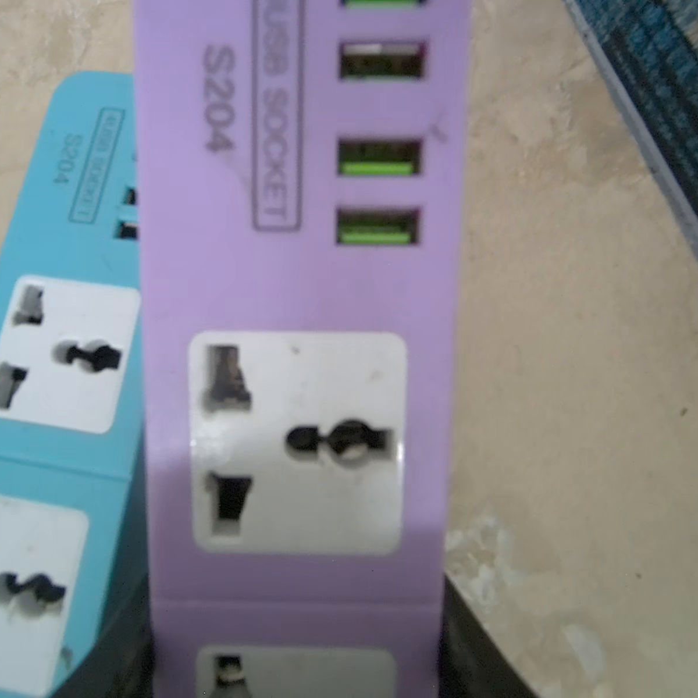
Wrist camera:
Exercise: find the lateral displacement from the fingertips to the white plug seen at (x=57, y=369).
5.9 cm left
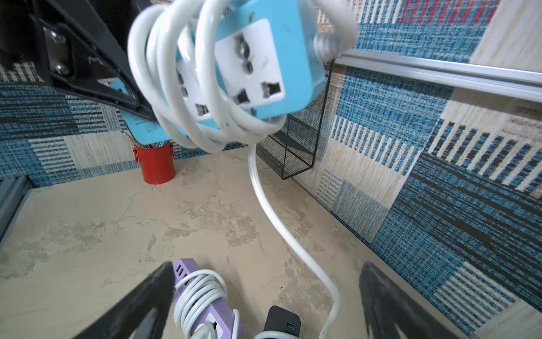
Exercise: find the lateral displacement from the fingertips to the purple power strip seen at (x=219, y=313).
7.2 cm left
